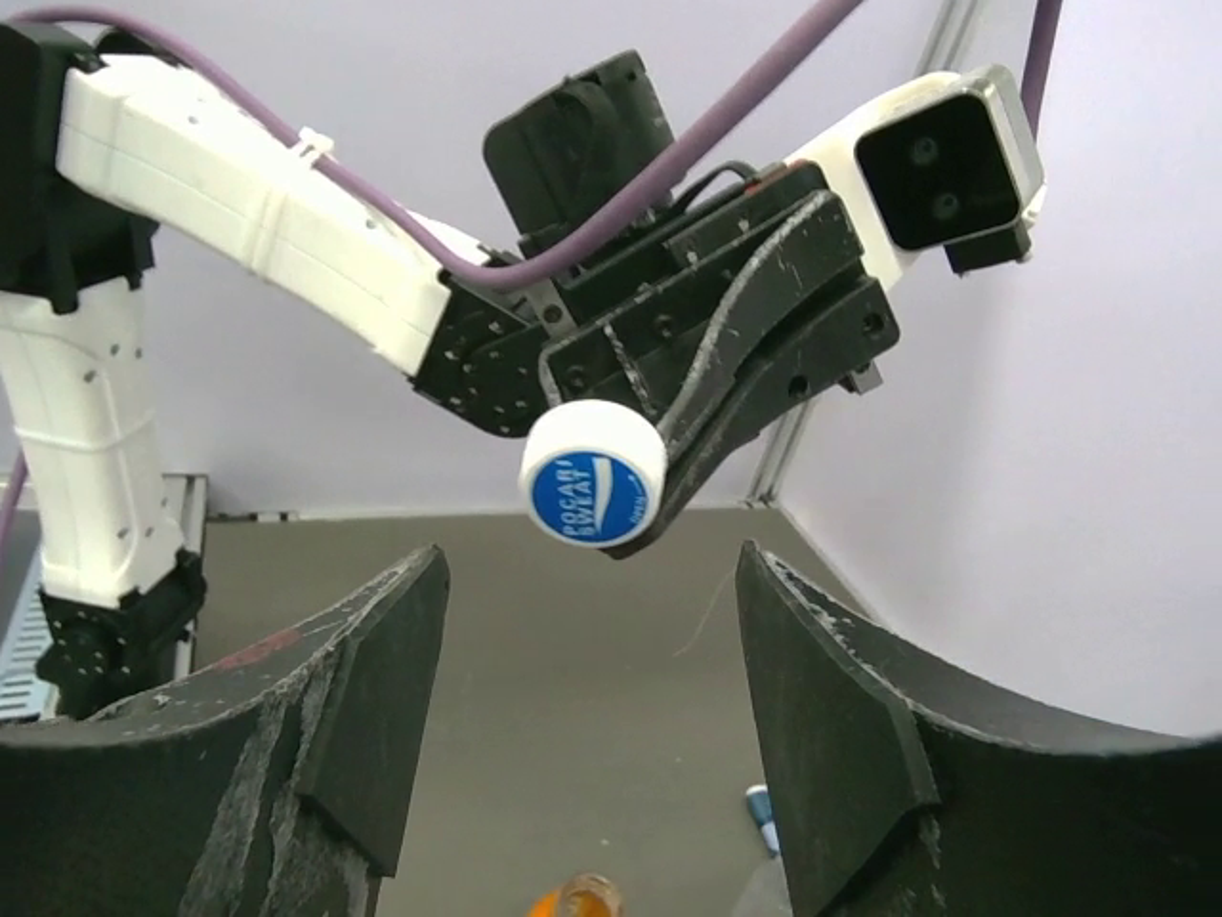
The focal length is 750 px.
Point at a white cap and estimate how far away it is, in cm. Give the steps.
Pixel: (592, 478)
Edges: (578, 546), (607, 401)
Size in the image = √((607 − 578)² + (546 − 401)²) = 148 px
Actual size ≈ 3.2 cm
Distance from the camera = focal length × actual size / size in the image = 750 × 3.2 / 148 = 16.2 cm
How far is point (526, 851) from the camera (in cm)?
53.7
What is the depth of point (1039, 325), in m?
0.73
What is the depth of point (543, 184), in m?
0.28
